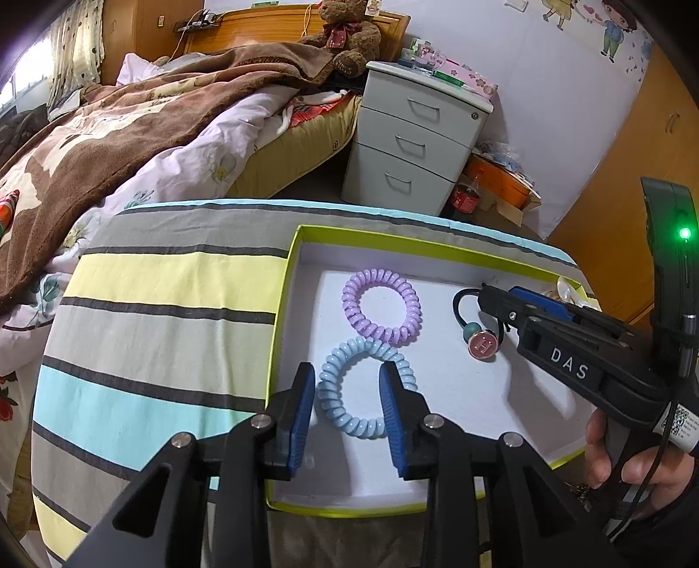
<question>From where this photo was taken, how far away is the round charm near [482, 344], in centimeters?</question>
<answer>15.5 centimeters</answer>
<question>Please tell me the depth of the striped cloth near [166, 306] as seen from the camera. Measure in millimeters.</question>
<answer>143 millimeters</answer>
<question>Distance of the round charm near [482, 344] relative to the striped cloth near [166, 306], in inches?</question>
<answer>8.0 inches</answer>
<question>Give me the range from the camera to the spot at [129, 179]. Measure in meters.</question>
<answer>0.276 meters</answer>
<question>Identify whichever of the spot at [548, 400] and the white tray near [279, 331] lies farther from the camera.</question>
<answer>the spot at [548, 400]</answer>
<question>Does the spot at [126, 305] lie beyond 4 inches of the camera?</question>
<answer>yes</answer>
